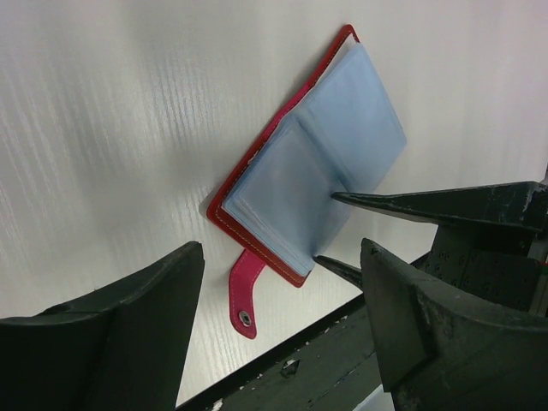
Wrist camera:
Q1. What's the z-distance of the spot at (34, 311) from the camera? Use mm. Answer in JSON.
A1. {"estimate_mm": 149}

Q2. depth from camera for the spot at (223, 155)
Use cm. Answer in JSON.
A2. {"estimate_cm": 18.8}

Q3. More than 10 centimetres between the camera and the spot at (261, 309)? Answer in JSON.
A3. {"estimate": true}

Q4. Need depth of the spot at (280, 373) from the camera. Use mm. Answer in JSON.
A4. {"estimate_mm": 261}

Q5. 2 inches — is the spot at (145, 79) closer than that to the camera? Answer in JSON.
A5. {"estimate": false}

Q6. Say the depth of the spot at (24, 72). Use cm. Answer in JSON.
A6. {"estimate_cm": 12.8}

